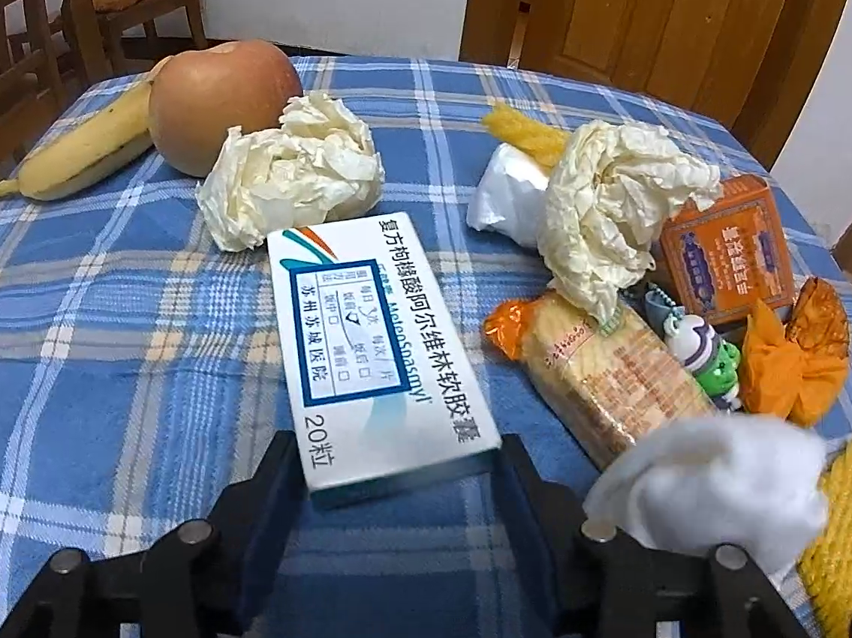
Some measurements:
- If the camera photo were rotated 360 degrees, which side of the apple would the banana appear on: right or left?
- Left
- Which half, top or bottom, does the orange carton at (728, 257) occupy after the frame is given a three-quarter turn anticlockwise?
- Bottom
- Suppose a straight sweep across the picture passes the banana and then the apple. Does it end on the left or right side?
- Right
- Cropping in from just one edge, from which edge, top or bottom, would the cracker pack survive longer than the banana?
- Top
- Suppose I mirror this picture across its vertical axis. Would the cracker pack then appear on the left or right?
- Left
